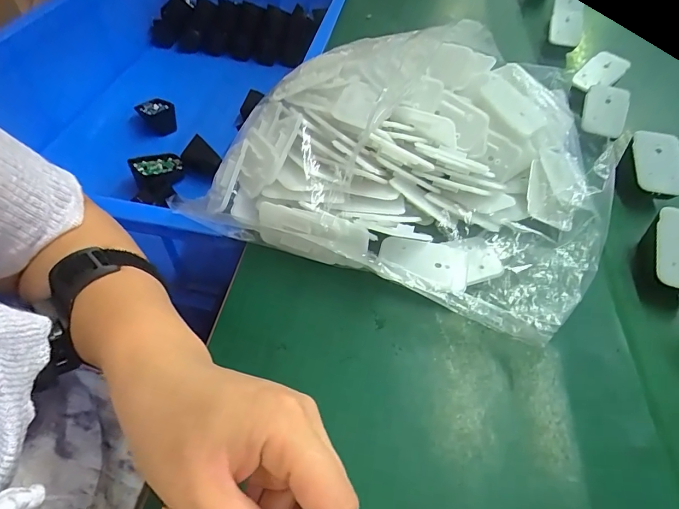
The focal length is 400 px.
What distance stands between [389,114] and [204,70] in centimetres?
49.3

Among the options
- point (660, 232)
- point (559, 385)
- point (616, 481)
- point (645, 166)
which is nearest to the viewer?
point (616, 481)

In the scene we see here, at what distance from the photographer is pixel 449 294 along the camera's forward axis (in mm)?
275

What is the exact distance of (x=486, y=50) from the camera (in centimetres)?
37.5

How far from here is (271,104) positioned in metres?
0.37

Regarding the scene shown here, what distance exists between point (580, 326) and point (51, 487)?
35.4cm

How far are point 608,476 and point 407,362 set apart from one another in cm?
13.0

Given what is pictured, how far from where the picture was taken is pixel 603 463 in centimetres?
23.7

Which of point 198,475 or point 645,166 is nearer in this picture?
point 198,475

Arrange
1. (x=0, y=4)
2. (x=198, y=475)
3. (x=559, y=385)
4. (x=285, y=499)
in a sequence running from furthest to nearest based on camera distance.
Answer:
(x=0, y=4) > (x=559, y=385) > (x=285, y=499) > (x=198, y=475)

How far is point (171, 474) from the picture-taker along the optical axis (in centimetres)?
15.1

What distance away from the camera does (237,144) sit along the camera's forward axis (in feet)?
1.14

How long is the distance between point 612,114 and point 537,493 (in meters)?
0.38

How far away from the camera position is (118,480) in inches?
10.73

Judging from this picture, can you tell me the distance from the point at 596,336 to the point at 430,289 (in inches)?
4.79

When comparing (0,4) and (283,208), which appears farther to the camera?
(0,4)

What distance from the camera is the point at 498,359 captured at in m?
0.28

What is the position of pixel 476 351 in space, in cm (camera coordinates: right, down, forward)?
(9.6, 6.8, 28.1)

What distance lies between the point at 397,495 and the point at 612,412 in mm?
148

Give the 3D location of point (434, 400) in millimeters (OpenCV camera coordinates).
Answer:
(62, 95, 261)

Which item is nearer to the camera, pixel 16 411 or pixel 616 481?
pixel 16 411

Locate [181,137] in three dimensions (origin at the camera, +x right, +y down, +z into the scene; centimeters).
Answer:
(-24.6, -18.2, 62.4)

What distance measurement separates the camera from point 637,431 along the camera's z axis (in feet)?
0.82
